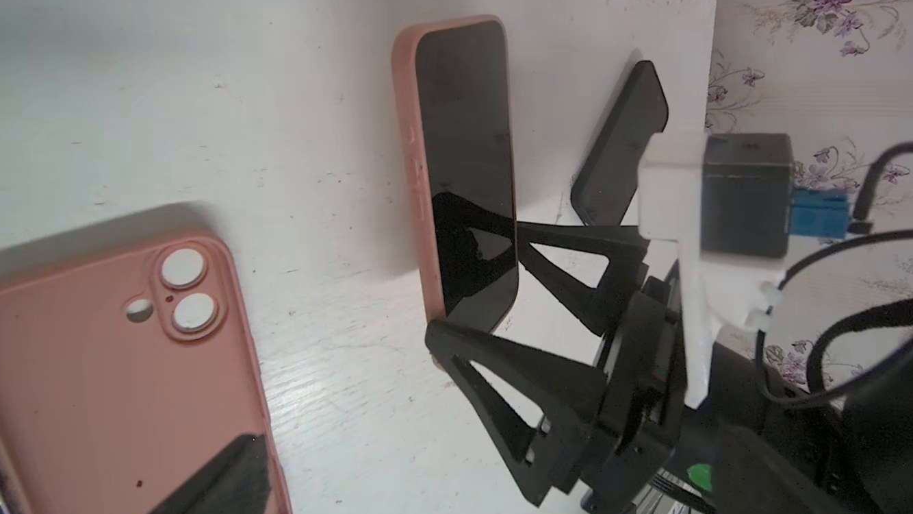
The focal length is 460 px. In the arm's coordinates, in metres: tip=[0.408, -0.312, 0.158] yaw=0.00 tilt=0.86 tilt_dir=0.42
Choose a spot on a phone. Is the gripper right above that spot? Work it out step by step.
Phone: at (451, 58)
Going straight down, the gripper lands at: (242, 284)
Error right in the picture ≈ 0.073 m
Error up in the picture ≈ 0.089 m
Picture right, in the arm's axes = (cos(yaw), sin(yaw)) = (cos(0.00), sin(0.00)) = (1.000, 0.000)
Picture up, in the arm's axes = (-sin(yaw), cos(yaw)) = (0.000, 1.000)
Move = error right · picture right + error up · picture up = 0.073 · (1.000, 0.000) + 0.089 · (0.000, 1.000) = (0.073, 0.089) m
Target = tip + move = (0.408, -0.312) + (0.073, 0.089) = (0.481, -0.223) m
Length of the move = √(0.073² + 0.089²) = 0.115 m
Lined up (within 0.02 m)? 0.115 ≥ 0.02, so no
